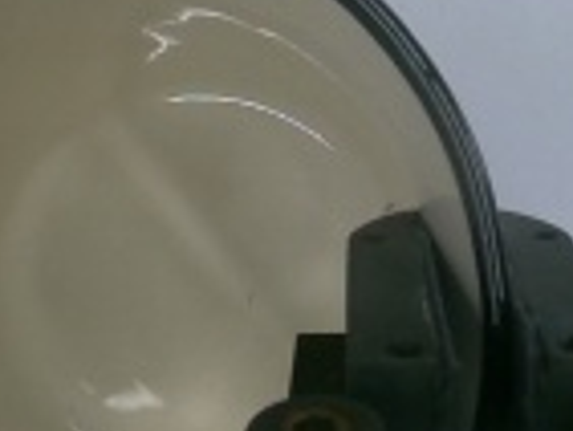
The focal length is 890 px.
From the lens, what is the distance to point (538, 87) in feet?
0.720

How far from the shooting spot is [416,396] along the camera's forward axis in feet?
0.246

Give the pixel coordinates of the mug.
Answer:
(18, 278)

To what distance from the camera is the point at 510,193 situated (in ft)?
0.707

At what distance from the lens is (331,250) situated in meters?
0.169

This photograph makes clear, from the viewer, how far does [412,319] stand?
0.082m

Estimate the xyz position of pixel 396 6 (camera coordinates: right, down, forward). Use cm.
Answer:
(2.8, -5.3, 22.5)

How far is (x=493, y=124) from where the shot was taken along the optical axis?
218 mm

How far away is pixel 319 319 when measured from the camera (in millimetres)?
170

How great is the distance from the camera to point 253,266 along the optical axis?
17.0 centimetres
